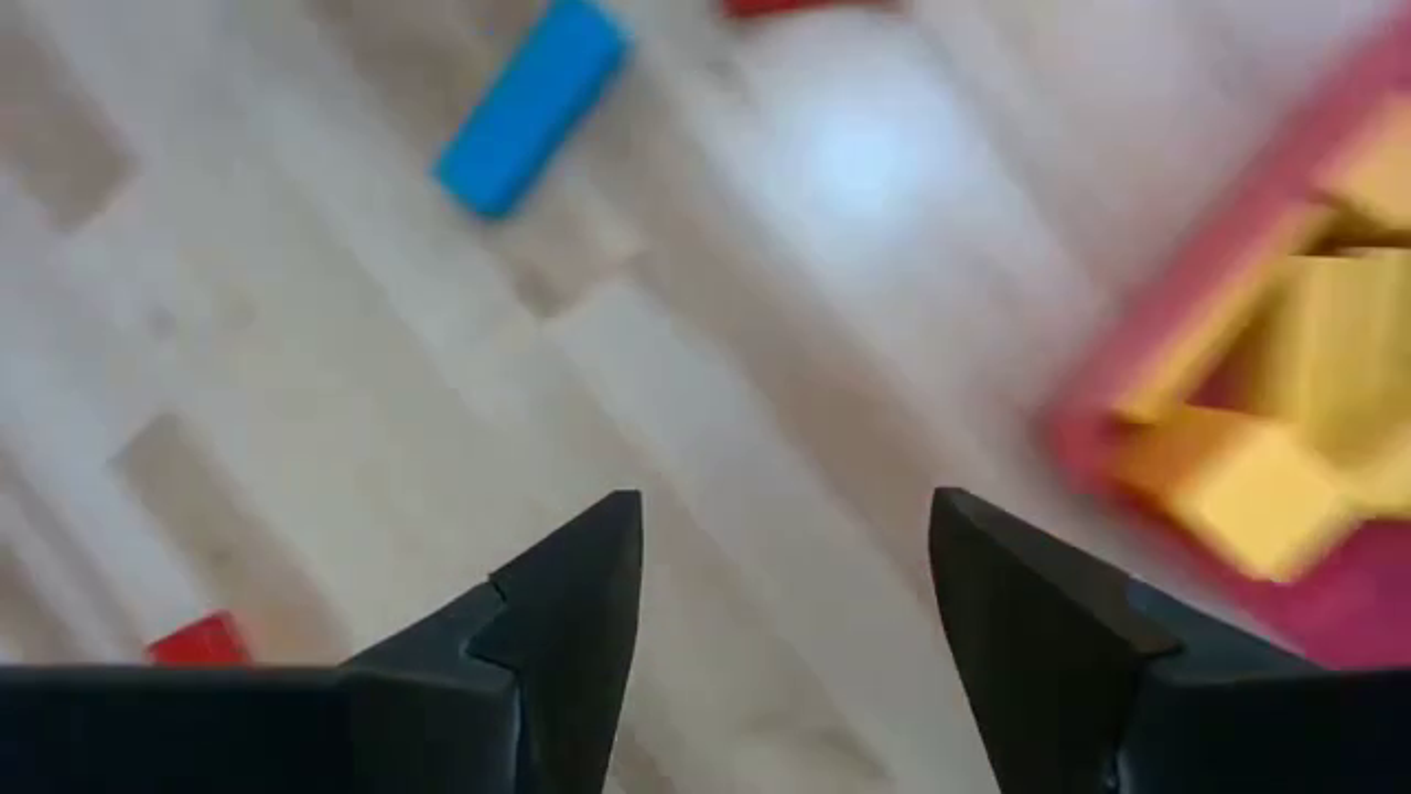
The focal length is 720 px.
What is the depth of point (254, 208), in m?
0.264
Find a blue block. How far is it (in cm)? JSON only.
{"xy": [569, 56], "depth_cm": 23.0}
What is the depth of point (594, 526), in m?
0.091
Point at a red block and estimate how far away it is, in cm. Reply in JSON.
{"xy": [203, 647], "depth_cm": 26.8}
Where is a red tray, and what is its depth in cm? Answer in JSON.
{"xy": [1339, 614], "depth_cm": 22.5}
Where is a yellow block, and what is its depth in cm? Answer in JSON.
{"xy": [1218, 464], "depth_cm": 16.9}
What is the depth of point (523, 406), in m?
0.256
